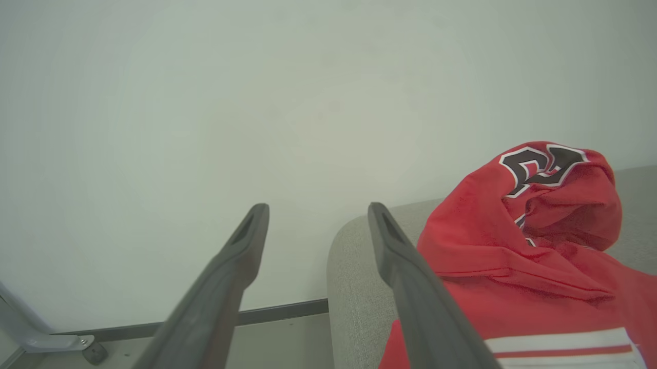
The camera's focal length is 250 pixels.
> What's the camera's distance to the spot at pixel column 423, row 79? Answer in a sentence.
I'd say 436 mm.
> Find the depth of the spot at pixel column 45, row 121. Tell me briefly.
Approximately 445 mm.
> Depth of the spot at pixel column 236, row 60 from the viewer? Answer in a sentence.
It's roughly 416 mm from the lens.
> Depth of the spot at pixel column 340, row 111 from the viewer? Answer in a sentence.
The camera is 458 mm from the spot at pixel column 340, row 111.
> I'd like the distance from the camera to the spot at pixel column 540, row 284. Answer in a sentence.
That's 164 mm.
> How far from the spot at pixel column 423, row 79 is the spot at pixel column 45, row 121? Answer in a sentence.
I get 700 mm.
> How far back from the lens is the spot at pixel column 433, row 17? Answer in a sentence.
Its depth is about 392 mm.
